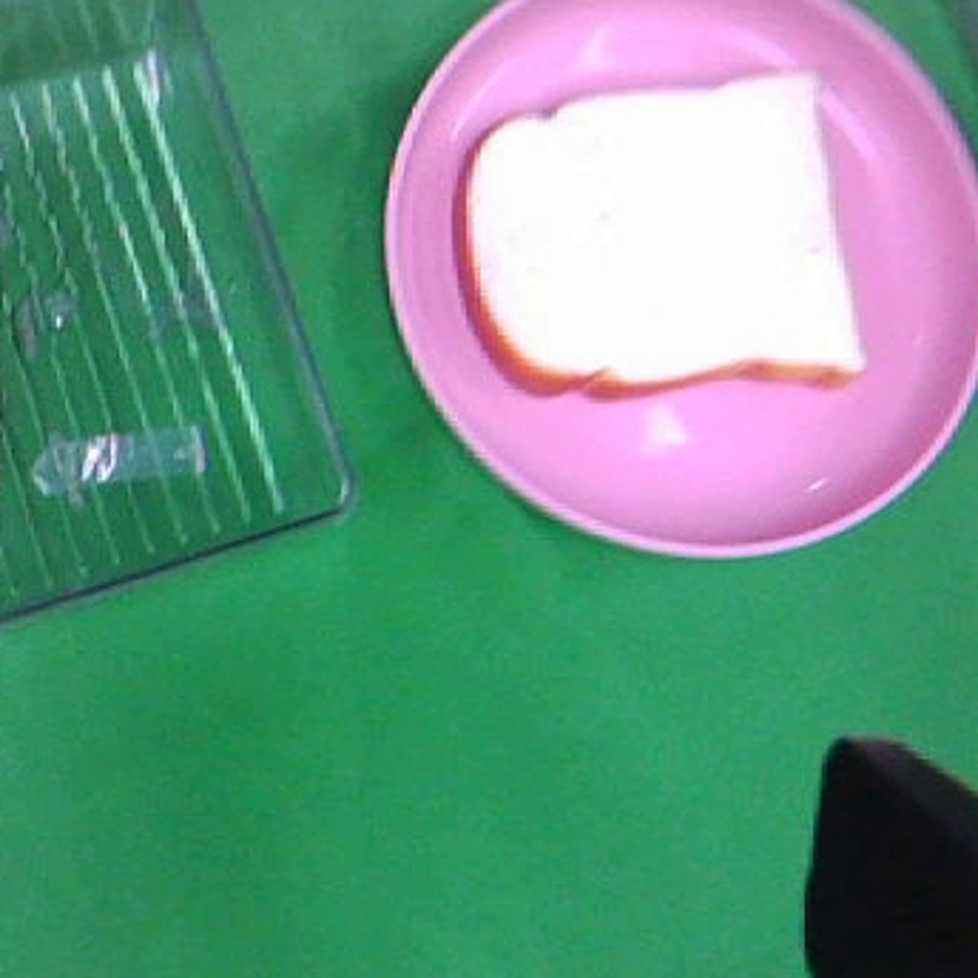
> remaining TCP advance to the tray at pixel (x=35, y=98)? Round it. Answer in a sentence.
The gripper's remaining advance to be level with the tray at pixel (x=35, y=98) is 39 cm.
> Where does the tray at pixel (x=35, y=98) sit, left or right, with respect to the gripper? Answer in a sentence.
The tray at pixel (x=35, y=98) lies to the gripper's left.
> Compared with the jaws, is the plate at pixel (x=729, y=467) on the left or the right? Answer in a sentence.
In this image, the plate at pixel (x=729, y=467) sits on the gripper's right.
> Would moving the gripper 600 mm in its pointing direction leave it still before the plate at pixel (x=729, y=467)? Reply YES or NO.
NO
